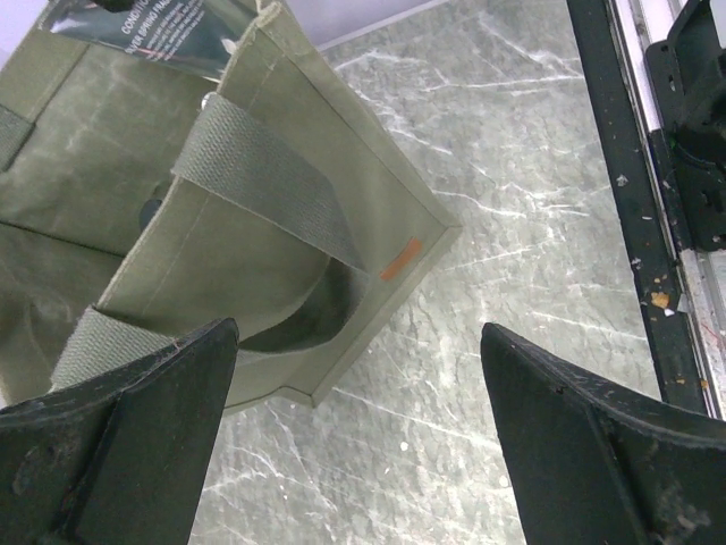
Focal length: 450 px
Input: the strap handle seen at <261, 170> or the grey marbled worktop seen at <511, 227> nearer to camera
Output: Looks like the strap handle.
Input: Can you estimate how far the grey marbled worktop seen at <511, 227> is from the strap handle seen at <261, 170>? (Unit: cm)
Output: They're about 30.0 cm apart.
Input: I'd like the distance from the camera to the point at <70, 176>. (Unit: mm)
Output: I'd say 345 mm.
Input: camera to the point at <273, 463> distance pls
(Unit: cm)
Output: Roughly 48.1 cm.
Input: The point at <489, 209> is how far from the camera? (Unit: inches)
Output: The point at <489, 209> sits about 17.4 in away.
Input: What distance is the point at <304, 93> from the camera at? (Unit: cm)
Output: Roughly 21.1 cm from the viewpoint.
